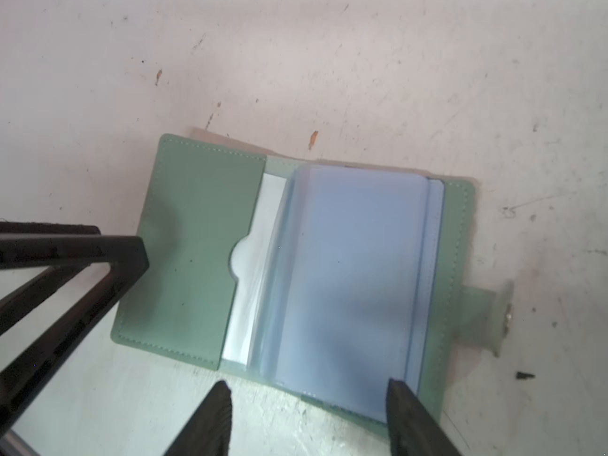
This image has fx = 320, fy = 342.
(1) What's the distance to pixel (264, 335) from the camera position?
Solution: 14.8 cm
(2) Depth reading at the pale green card holder at (199, 239)?
Solution: 16.3 cm
(3) What is the depth value of pixel (158, 361)?
Solution: 17.7 cm
(4) Can you tell how far pixel (292, 223) is from the camera?
Solution: 15.4 cm
(5) I need to know: is pixel (498, 345) over 28 cm from the camera? Yes or no?
Solution: no
(6) How far is the pale green card holder at (199, 239) from pixel (498, 345)?
Solution: 14.1 cm
(7) How far into the scene is pixel (405, 266), counting from the camera?
Solution: 13.4 cm
(8) Estimate depth: pixel (598, 146).
Solution: 12.3 cm
